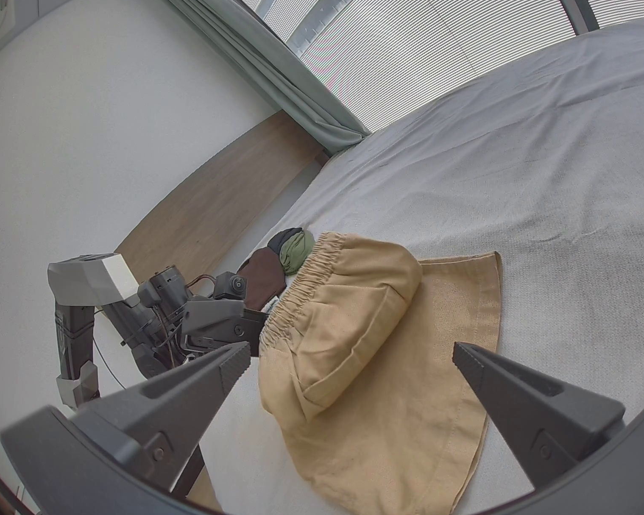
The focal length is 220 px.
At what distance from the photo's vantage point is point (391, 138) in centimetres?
78.0

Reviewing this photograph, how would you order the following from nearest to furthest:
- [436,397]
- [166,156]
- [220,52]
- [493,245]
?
[436,397] < [493,245] < [166,156] < [220,52]

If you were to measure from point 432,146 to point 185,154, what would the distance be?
3.705 feet

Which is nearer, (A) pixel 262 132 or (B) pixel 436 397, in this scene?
(B) pixel 436 397

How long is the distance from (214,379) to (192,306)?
11.7cm

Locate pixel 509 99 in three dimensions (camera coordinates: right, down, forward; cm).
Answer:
(44.1, -37.2, 32.7)

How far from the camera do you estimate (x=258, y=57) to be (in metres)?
0.966

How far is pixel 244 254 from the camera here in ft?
3.514

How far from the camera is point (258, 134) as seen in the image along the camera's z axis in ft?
3.810

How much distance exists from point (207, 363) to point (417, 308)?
0.208 meters

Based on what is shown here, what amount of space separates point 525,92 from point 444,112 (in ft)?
0.996

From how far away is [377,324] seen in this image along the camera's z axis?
184 millimetres

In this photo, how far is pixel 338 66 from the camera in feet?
3.105

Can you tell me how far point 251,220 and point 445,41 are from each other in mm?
1308

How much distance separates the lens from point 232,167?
1.071m

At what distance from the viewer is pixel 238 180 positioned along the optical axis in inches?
42.62

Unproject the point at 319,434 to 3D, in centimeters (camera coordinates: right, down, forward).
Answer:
(-0.8, 18.7, 20.1)

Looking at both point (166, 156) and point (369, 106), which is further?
point (369, 106)

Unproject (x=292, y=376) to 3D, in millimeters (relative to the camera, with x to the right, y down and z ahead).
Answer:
(-26, 98, 173)

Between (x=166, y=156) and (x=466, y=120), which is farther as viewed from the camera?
(x=166, y=156)

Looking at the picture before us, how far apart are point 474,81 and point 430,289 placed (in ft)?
3.126

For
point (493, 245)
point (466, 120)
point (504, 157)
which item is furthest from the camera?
point (466, 120)

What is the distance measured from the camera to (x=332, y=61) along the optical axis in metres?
0.935
